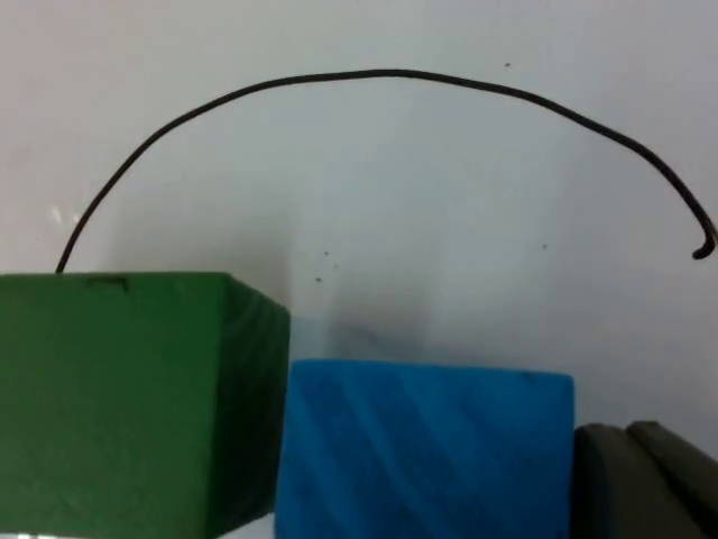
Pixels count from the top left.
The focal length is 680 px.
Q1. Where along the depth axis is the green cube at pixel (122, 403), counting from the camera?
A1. Roughly 125 millimeters.

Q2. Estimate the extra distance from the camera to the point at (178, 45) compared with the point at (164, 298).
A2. Roughly 70 millimeters.

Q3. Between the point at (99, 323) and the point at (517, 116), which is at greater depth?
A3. The point at (517, 116).

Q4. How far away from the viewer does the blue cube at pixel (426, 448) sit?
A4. Roughly 116 millimeters.

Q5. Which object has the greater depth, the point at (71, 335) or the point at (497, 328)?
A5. The point at (497, 328).

